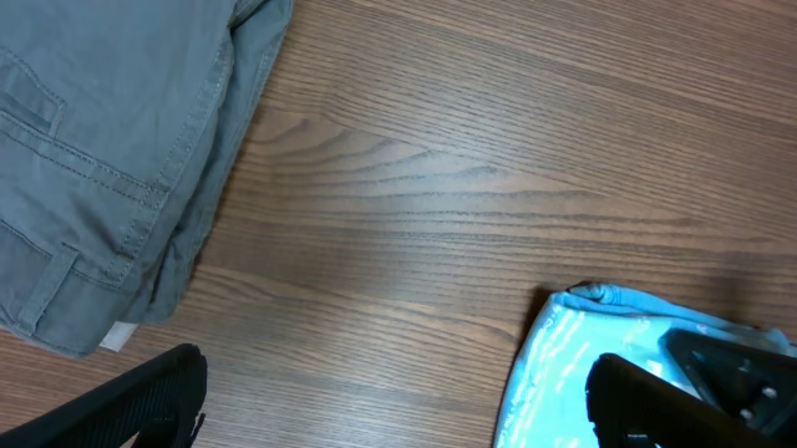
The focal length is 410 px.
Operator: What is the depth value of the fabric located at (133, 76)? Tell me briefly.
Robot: 197 mm, roughly.
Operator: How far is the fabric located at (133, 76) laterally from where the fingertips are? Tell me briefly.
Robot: From here, 130 mm to the left.
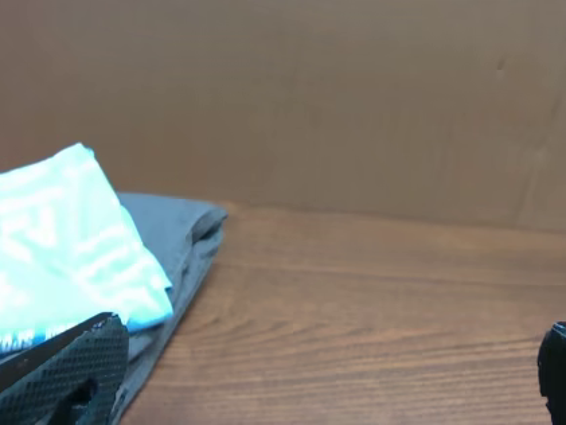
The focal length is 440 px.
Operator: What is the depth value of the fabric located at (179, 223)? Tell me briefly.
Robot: 398 mm, roughly.
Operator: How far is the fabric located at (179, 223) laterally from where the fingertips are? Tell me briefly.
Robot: From here, 145 mm to the left.
